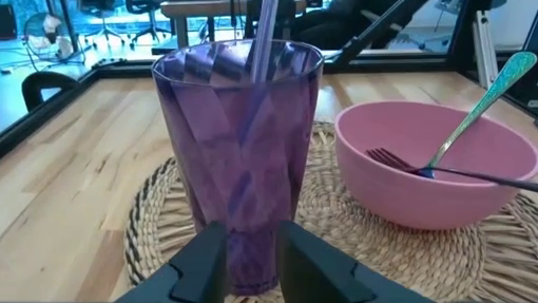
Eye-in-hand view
The approach depth from the fingertips to the iridescent blue spoon @ 522,59 is about 24 cm.
Looking down the gripper's axis, the fingertips are behind the cup @ 238,121 by 6 cm.
Judging by eye, the pink bowl @ 445,202 is 24 cm from the camera.
Relative to the end effector, the iridescent blue spoon @ 522,59 falls on the right.
